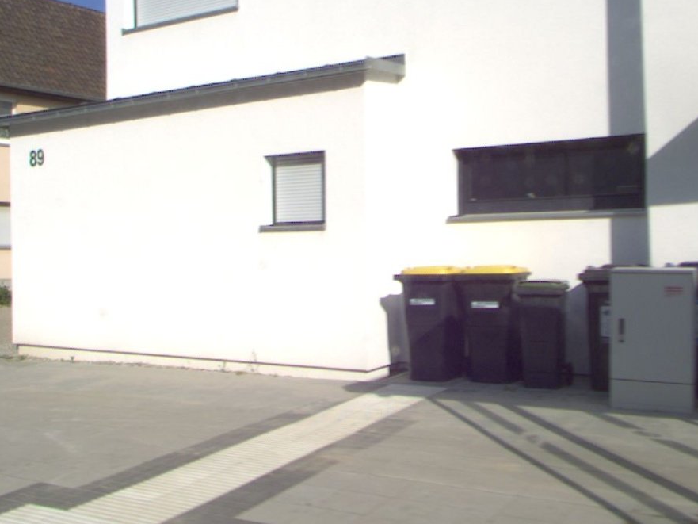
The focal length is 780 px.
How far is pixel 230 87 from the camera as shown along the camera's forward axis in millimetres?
8486

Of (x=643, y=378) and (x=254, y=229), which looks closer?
(x=643, y=378)

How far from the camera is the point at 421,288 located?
7.44 m

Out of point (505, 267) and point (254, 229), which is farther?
point (254, 229)

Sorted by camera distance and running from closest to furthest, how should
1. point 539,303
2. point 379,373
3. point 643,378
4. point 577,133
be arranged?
1. point 643,378
2. point 539,303
3. point 577,133
4. point 379,373

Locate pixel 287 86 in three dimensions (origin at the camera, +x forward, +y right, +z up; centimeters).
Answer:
(835, -65, 182)

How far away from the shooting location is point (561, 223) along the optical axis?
25.0ft

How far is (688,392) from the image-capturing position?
5815 millimetres

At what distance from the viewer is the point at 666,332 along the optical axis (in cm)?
588

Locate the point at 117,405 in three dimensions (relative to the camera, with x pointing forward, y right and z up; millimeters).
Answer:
(6946, -2068, -1233)

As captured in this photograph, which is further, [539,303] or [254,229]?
[254,229]

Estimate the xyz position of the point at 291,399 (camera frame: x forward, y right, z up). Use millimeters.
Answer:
(6927, -514, -1179)

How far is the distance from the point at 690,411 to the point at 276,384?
12.2ft

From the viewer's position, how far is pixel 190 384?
7854 millimetres

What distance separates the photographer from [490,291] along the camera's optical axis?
727cm

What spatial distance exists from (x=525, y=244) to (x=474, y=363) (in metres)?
1.29

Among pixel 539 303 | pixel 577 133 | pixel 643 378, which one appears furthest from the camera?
pixel 577 133

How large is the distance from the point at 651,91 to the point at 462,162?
1.97 meters

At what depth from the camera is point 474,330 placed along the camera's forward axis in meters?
7.33

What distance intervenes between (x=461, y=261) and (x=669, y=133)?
90.5 inches

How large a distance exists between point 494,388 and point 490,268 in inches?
42.0

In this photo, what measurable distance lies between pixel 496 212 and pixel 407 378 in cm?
190

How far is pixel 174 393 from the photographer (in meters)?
7.34
